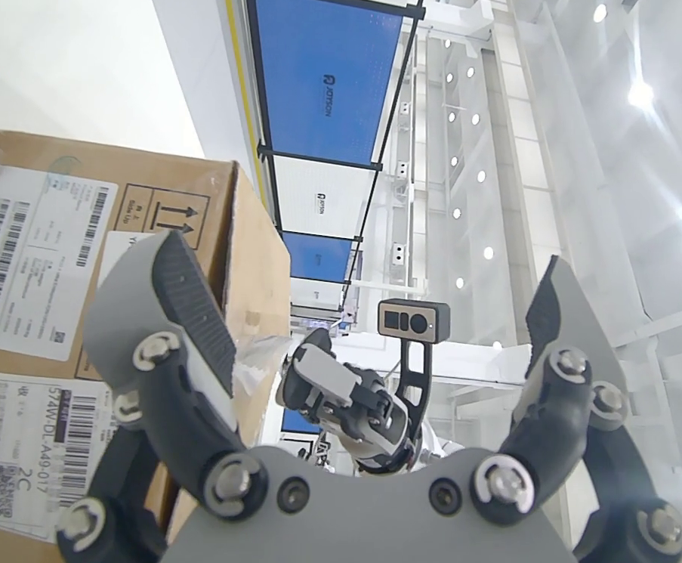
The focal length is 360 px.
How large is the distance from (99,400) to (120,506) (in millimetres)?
149

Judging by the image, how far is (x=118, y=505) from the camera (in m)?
0.075

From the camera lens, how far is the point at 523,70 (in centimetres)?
551.0

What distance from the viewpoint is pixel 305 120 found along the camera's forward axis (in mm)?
2773

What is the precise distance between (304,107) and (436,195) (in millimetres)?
5061

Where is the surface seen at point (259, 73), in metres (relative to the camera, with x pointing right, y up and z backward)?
(-0.586, 1.465, -2.433)

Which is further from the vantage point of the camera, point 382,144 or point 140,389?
point 382,144

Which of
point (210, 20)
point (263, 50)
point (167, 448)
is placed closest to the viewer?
point (167, 448)

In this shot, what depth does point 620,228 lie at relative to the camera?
164.75 inches

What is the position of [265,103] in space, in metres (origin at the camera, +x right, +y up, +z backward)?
(-0.588, 1.369, -2.678)

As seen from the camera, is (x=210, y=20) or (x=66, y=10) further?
(x=210, y=20)

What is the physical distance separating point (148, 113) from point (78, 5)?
134 mm

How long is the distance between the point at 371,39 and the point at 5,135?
242.9 cm

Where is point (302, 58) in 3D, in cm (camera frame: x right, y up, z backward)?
(-27.0, 150.3, -229.8)

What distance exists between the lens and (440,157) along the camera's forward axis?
7270mm

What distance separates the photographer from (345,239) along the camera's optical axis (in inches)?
164.74

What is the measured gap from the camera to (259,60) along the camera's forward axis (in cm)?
234.9

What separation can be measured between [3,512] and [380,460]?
24.1cm

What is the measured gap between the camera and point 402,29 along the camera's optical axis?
6.859 ft

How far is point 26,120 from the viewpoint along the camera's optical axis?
25.0 cm

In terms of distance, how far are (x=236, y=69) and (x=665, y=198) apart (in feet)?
15.039

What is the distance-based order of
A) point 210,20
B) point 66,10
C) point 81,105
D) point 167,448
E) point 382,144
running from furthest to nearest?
point 382,144, point 210,20, point 81,105, point 66,10, point 167,448

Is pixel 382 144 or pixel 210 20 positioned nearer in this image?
pixel 210 20
